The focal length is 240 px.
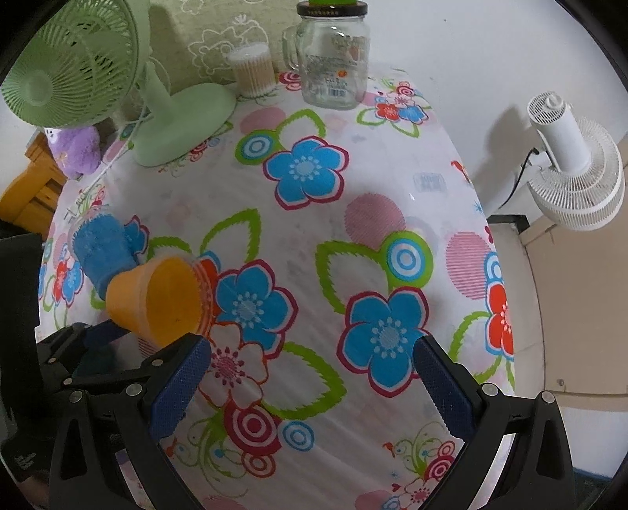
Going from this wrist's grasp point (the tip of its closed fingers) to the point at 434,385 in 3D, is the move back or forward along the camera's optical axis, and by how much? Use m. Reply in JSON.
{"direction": "back", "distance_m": 0.044}

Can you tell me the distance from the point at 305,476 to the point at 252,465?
46 mm

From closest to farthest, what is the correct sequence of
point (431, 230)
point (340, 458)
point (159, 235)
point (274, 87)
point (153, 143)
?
point (340, 458) < point (431, 230) < point (159, 235) < point (153, 143) < point (274, 87)

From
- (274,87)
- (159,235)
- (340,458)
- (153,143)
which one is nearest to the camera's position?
(340,458)

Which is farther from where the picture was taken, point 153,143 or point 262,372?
point 153,143

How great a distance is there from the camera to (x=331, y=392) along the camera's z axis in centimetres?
16.7

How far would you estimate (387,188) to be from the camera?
214 millimetres

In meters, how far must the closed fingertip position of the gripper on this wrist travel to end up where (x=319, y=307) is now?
0.06

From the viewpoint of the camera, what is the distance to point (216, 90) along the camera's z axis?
26.5cm

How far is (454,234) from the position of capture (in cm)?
19.6

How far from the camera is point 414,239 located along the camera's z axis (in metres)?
0.20

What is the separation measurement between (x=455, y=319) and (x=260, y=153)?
25.4 centimetres

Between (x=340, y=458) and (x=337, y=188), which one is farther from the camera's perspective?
(x=337, y=188)

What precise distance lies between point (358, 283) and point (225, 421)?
0.16m

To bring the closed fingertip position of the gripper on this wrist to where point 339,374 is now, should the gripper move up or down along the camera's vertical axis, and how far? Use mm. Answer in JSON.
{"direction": "down", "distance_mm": 44}

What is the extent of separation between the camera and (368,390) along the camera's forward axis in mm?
166

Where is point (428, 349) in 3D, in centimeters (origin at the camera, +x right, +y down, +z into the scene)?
(5.2, 3.6, 9.5)

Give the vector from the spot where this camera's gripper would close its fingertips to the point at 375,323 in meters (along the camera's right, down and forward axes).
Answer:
(0.049, 0.006, 0.051)

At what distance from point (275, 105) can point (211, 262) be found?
0.22m

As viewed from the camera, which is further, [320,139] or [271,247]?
[320,139]

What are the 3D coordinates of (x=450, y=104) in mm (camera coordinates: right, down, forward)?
(292, -347, 361)

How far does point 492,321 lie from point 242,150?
0.31 m

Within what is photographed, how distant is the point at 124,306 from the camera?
0.14m

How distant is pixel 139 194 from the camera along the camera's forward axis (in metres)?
0.25

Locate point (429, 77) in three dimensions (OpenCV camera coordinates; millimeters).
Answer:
(220, -358, 307)

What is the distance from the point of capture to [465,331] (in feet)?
0.56

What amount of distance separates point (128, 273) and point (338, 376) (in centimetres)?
18.6
